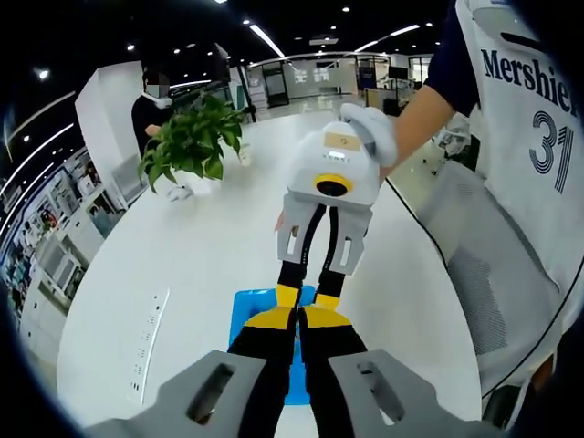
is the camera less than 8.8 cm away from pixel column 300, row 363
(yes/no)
No

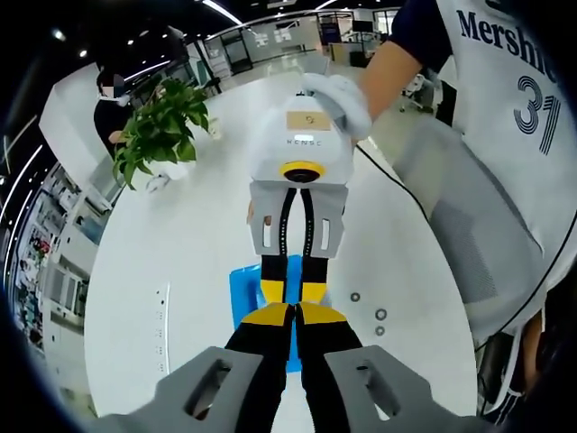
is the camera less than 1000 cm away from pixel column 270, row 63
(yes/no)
Yes

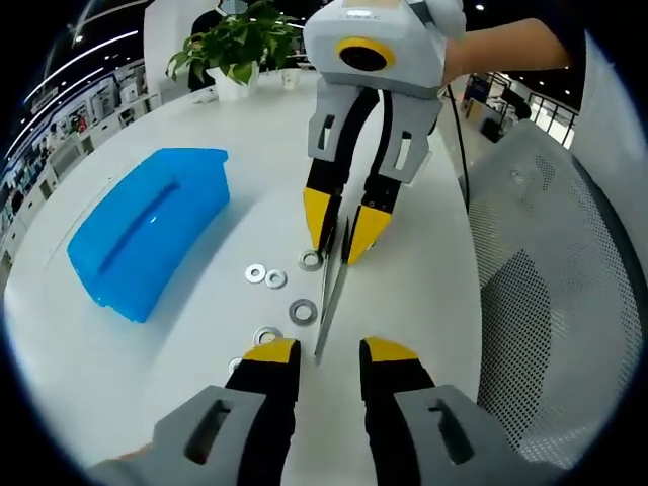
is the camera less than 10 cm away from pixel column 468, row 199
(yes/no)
No

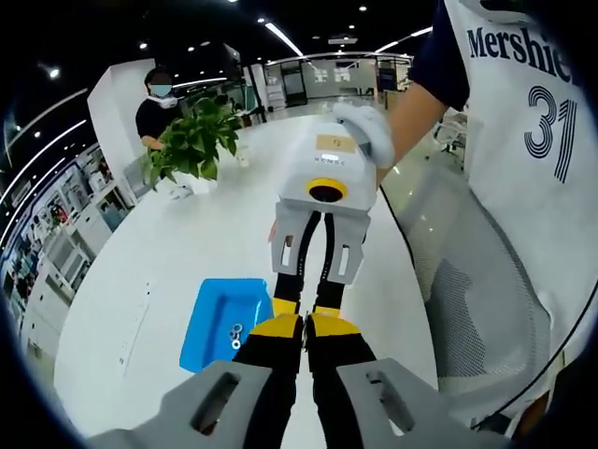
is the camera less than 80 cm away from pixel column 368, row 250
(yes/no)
Yes

